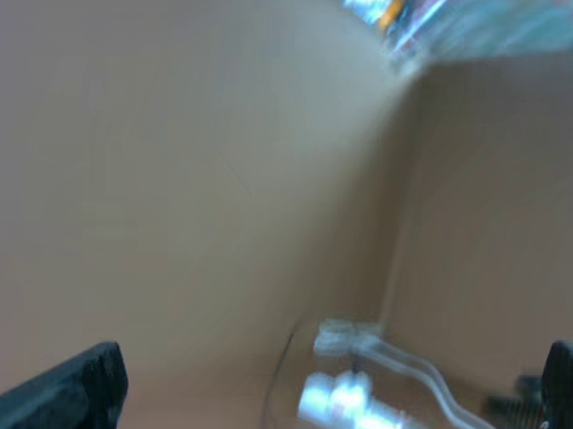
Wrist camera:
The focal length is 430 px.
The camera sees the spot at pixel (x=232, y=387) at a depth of 78.2 cm.
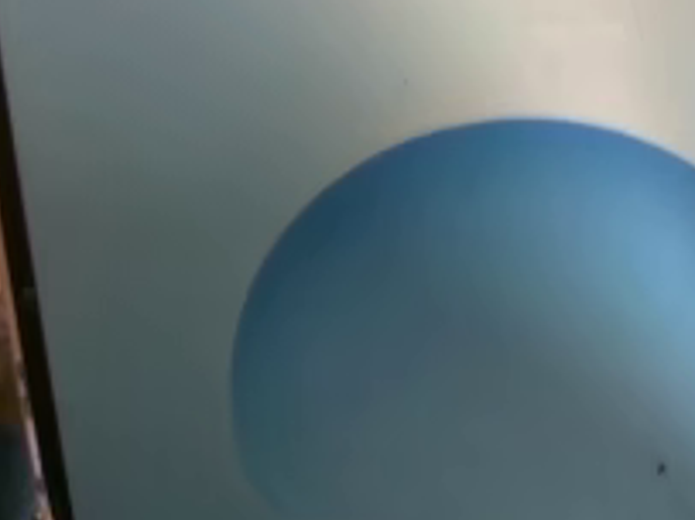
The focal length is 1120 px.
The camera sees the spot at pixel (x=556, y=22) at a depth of 7.0 cm.
